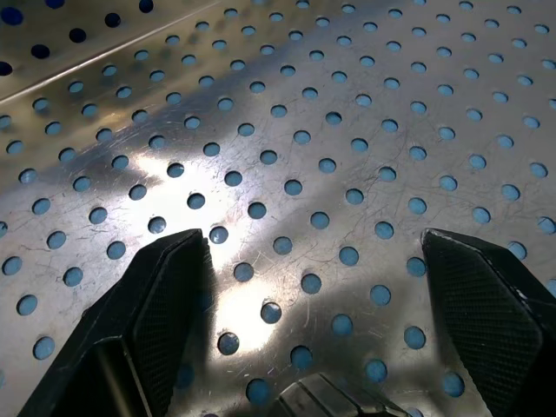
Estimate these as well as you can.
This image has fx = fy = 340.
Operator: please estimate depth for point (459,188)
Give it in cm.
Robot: 11.5 centimeters.
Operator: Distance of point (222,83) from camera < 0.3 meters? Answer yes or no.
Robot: Yes.
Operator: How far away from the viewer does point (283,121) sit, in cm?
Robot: 12.5 centimeters.
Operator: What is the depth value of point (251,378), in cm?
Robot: 9.0 centimeters.
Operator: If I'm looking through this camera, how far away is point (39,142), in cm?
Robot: 12.2 centimeters.
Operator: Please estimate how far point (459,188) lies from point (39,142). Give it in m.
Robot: 0.149 meters.
